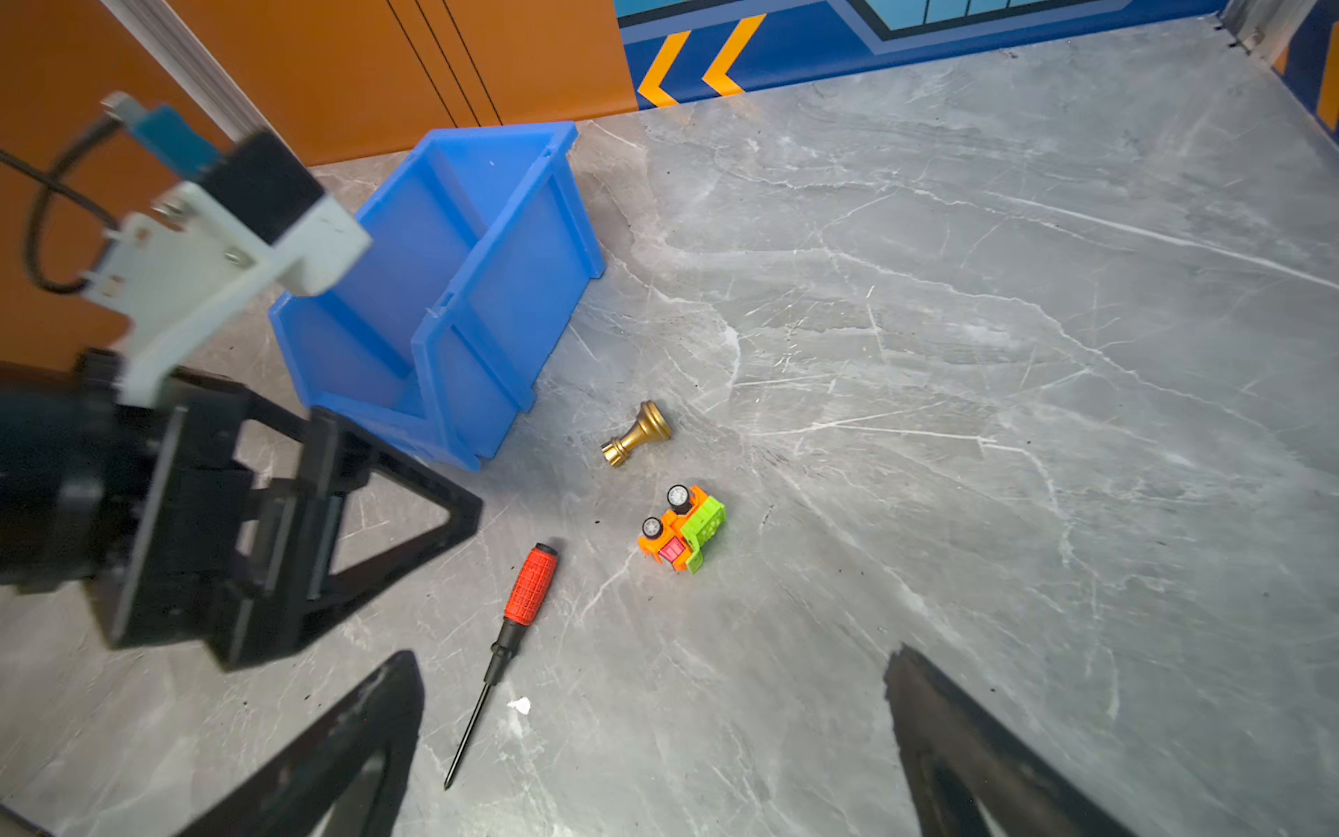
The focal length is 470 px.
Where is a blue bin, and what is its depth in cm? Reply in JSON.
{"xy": [420, 347], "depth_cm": 27.5}
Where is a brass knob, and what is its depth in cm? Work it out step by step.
Pixel: (653, 428)
Edges: (604, 454), (663, 416)
Apparent size = √((663 - 604)² + (454 - 416)²) = 70 px
Physical size ≈ 4.7 cm
Distance = focal length × physical size / apparent size = 470 × 4.7 / 70 = 31.6 cm
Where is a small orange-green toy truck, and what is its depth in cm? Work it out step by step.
Pixel: (676, 533)
Edges: (662, 562), (701, 489)
Apparent size = √((701 - 662)² + (562 - 489)²) = 83 px
Physical size ≈ 4.4 cm
Distance = focal length × physical size / apparent size = 470 × 4.4 / 83 = 24.9 cm
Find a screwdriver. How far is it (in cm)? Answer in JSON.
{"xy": [541, 562], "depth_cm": 29.1}
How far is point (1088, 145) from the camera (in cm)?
36.7
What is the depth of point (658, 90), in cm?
59.3
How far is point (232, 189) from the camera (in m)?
0.147
